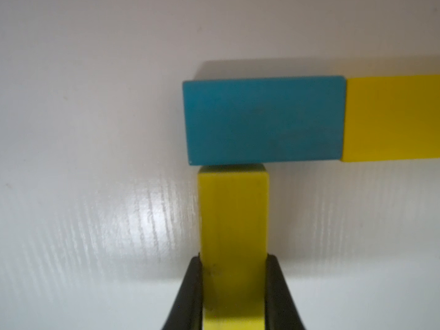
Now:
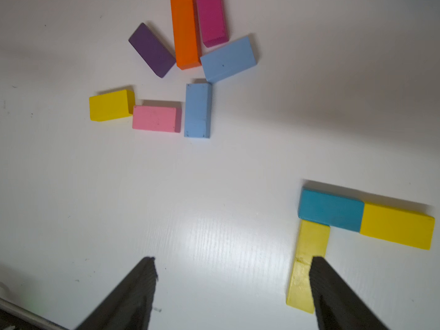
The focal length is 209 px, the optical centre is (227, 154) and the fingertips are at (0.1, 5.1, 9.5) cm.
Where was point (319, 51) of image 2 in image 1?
out of view
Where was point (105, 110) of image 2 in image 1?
out of view
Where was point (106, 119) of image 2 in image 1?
out of view
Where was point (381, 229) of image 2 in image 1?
[389, 136]
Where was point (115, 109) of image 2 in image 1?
out of view
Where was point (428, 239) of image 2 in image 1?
out of view
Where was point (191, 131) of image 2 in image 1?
out of view
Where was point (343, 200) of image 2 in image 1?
[293, 87]
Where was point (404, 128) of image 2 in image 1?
out of view
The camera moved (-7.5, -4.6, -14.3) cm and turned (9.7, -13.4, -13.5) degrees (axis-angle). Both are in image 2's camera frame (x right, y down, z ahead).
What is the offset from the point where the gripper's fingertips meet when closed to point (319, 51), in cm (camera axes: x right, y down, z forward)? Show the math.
Match in image 1: out of view, so can't triangulate
Depth: about 23.1 cm
Right of the camera: about 10.1 cm
Down from the camera: about -10.7 cm
From the fingertips = (right, down, depth) - fingertips = (10.1, -10.7, 23.1) - (0.1, 5.1, 9.5) = (10.0, -15.8, 13.6) cm
Between the fingers? no
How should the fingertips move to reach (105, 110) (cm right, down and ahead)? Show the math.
Match in image 1: out of view, so can't triangulate
Depth: about 27.4 cm
Right of the camera: about -16.1 cm
Down from the camera: about -5.5 cm
From the fingertips = (right, down, depth) - fingertips = (-16.1, -5.5, 27.4) - (0.1, 5.1, 9.5) = (-16.2, -10.6, 17.9) cm
Between the fingers? no
